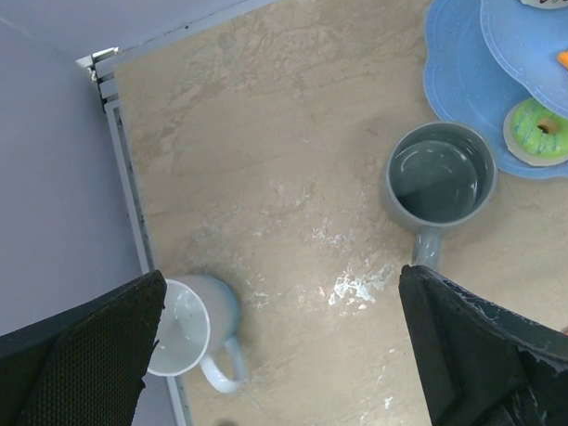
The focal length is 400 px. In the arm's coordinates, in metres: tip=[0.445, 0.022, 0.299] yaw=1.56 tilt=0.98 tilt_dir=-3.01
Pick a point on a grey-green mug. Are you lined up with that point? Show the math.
Grey-green mug: at (441, 169)
Spot straight below the gripper: (355, 267)
Offset right in the picture ≈ 0.090 m
Offset up in the picture ≈ 0.100 m
Picture right, in the arm's axes = (cos(yaw), sin(yaw)) = (cos(1.56), sin(1.56)) = (0.011, 1.000)
Picture up, in the arm's axes = (-sin(yaw), cos(yaw)) = (-1.000, 0.011)
Move = offset right × picture right + offset up × picture up = 0.090 × (0.011, 1.000) + 0.100 × (-1.000, 0.011) = (-0.099, 0.091) m
Target = tip + move = (0.445, 0.022) + (-0.099, 0.091) = (0.346, 0.113) m
Length of the move = √((-0.099)² + 0.091²) = 0.134 m
Lined up (within 0.02 m)? 0.134 ≥ 0.02, so no
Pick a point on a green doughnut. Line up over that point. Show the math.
Green doughnut: at (548, 135)
Spot straight below the gripper: (355, 267)
Offset right in the picture ≈ 0.181 m
Offset up in the picture ≈ 0.121 m
Picture right, in the arm's axes = (cos(yaw), sin(yaw)) = (cos(1.56), sin(1.56)) = (0.011, 1.000)
Picture up, in the arm's axes = (-sin(yaw), cos(yaw)) = (-1.000, 0.011)
Move = offset right × picture right + offset up × picture up = 0.181 × (0.011, 1.000) + 0.121 × (-1.000, 0.011) = (-0.119, 0.182) m
Target = tip + move = (0.445, 0.022) + (-0.119, 0.182) = (0.326, 0.204) m
Length of the move = √((-0.119)² + 0.182²) = 0.217 m
Lined up before the move (within 0.02 m)? 0.217 ≥ 0.02, so no
